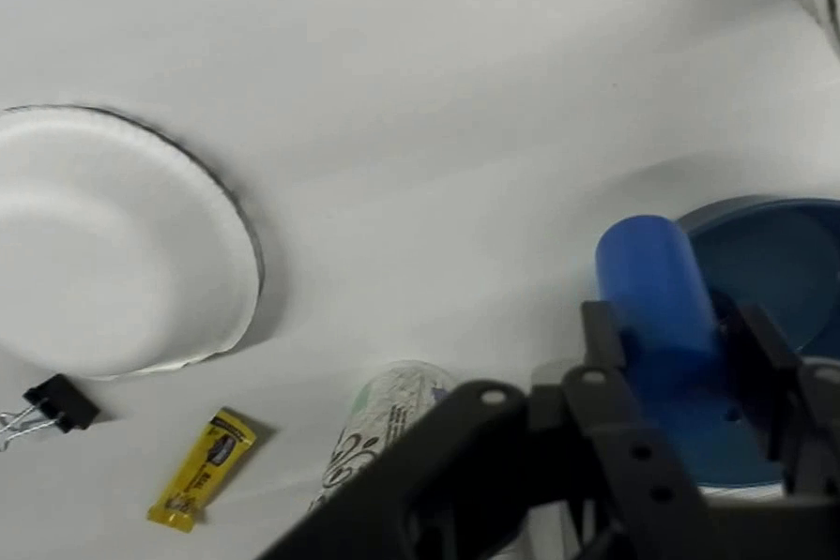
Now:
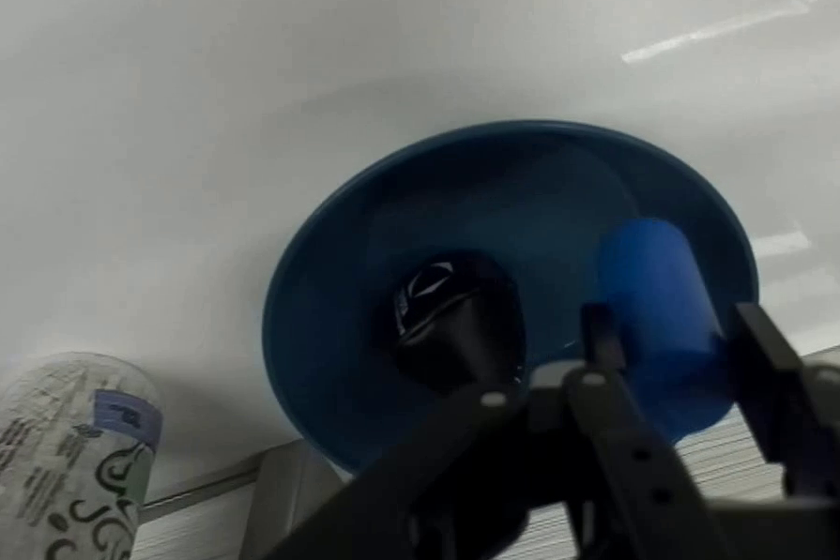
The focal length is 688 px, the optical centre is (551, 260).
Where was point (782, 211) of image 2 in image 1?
out of view
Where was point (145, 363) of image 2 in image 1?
[455, 370]
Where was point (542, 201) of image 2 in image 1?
[767, 251]
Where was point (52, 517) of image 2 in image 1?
hidden
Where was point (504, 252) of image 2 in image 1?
[732, 290]
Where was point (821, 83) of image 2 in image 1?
out of view
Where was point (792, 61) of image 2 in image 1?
out of view
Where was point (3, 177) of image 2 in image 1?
[399, 233]
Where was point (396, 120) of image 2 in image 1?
[670, 193]
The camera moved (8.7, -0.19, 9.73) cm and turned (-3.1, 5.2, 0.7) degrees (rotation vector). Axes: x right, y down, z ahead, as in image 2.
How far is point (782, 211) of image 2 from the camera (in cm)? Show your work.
Match in image 1: out of view, so can't triangulate
Depth ~ 31.4 cm
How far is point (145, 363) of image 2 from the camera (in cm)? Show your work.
Match in image 1: (455, 370)
Lens distortion: small
Corrected for the turn = (455, 370) rotated by (3.1, -5.2, -0.7) degrees = (392, 335)
Shift in x = 392 - 145 = 247 px
Pixels from centre = 392 - 551 = -159 px
Depth = (focal length * move right - pixels from centre * move ahead) / shift = (688 * 8.7 - (-159) * 9.73) / 247 = (5985.6 - (-1547.07)) / 247 = 7532.67 / 247 = 30.5 cm
